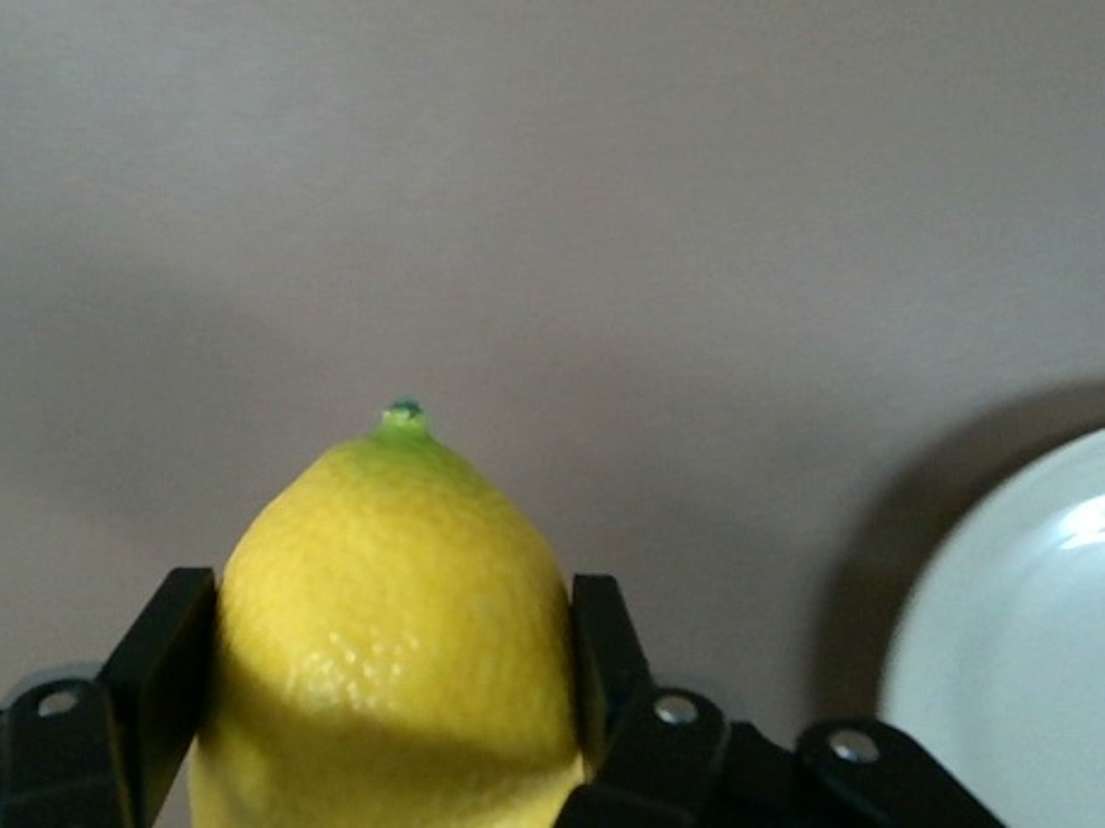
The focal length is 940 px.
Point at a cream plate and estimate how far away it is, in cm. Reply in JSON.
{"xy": [1050, 663], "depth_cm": 29.4}
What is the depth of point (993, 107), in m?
0.296
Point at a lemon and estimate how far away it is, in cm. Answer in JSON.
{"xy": [391, 706], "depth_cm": 12.2}
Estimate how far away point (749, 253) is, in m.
0.302
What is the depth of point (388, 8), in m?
0.304
